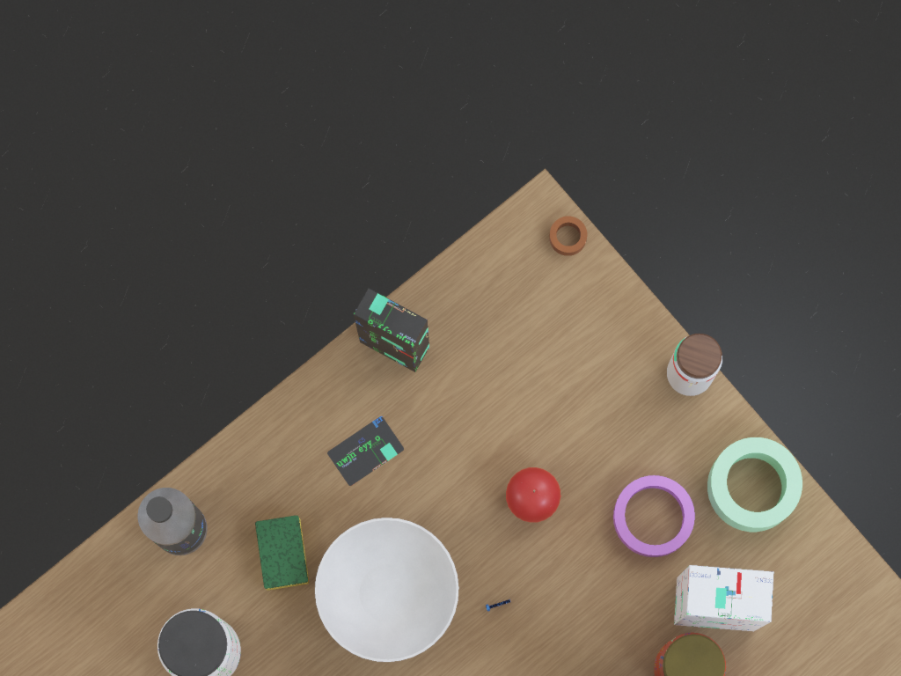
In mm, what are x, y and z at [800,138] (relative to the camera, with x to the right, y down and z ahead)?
(611, -348, 4027)

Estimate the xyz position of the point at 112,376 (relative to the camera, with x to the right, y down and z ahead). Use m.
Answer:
(-0.580, 0.066, 3.954)

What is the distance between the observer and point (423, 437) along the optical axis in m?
2.977

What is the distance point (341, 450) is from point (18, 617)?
1.520 feet

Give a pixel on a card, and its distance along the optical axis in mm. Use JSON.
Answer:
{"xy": [365, 451], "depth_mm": 2973}

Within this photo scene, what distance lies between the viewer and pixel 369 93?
13.279 ft

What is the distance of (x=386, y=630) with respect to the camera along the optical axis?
2.923 m

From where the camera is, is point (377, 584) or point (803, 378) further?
point (803, 378)

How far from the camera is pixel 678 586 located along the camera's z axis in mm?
2901

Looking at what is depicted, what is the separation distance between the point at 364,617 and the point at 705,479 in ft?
1.546

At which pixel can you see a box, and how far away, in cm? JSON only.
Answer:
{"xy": [723, 598], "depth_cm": 276.5}

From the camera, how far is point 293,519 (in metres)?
2.928

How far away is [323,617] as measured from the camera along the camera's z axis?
287.4cm

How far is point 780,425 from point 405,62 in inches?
35.90

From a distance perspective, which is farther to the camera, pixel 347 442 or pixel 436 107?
pixel 436 107

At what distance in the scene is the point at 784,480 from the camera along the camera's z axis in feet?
9.624

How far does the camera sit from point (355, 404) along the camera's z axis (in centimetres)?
298.6

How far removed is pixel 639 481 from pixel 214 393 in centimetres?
120.0

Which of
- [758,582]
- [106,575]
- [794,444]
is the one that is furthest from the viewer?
[794,444]
